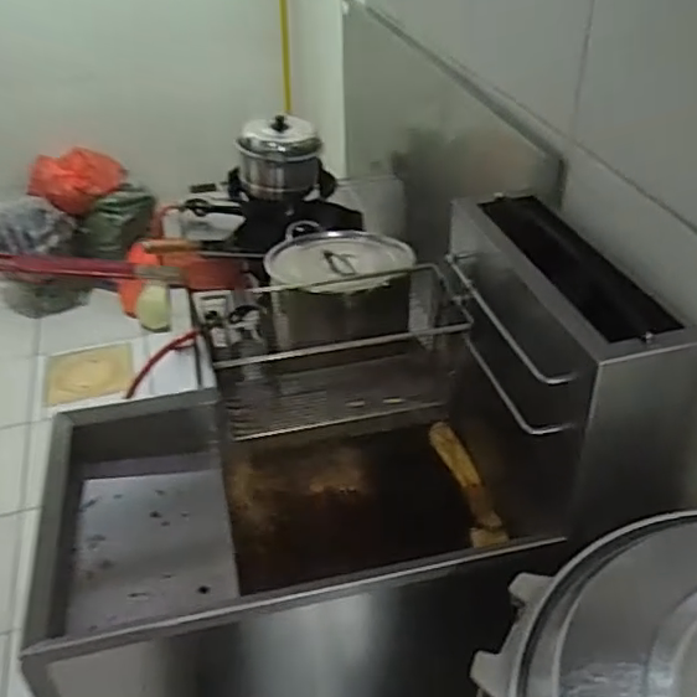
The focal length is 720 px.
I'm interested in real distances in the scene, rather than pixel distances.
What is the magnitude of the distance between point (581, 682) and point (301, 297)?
31.47 inches

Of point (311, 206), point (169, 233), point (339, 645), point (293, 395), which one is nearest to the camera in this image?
point (293, 395)

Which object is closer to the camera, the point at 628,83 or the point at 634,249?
the point at 634,249

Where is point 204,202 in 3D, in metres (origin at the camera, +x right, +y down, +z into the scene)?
(-0.453, -0.457, 2.254)

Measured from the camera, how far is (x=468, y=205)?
1023mm

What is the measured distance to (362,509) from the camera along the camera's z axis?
110.0cm

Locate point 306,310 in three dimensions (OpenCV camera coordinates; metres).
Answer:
(-0.071, -0.065, 1.227)

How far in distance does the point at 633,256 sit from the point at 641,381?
159 mm

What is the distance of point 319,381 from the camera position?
1.015 m

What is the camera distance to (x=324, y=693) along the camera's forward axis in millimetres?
1109

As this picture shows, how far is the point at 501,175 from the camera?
77.64 inches

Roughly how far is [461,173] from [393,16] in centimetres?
48.8

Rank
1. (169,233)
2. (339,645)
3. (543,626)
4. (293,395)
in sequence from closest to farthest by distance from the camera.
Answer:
(543,626)
(293,395)
(339,645)
(169,233)

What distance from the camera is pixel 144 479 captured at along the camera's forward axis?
3.413 feet

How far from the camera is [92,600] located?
35.33 inches

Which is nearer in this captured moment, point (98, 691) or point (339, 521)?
point (339, 521)

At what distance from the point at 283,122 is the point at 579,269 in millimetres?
1398

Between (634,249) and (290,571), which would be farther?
(290,571)

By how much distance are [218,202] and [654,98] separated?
1.477 meters

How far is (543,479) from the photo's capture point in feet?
3.336

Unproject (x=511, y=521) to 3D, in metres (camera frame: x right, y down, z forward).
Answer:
(0.229, 0.243, 1.010)

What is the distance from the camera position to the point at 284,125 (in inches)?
80.05

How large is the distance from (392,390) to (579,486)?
330 mm
